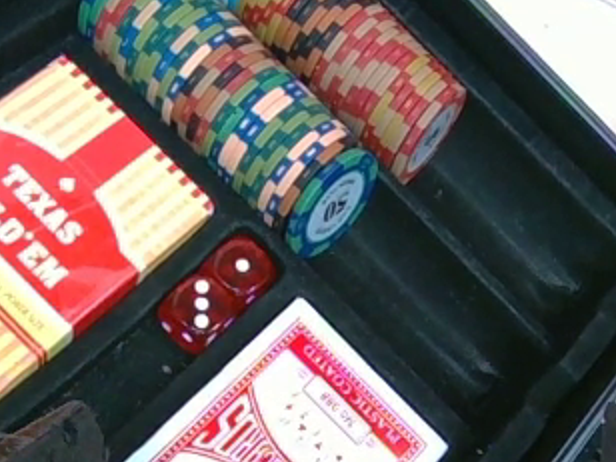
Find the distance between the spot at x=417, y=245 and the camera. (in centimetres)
29.2 cm.
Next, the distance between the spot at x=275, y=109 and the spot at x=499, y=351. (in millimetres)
109 mm.
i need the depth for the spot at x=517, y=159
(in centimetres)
30.5 cm.
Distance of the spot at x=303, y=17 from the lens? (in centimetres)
28.5 cm.
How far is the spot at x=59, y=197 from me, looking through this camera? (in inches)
9.9 in.
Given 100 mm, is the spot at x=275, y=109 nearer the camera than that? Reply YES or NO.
NO.
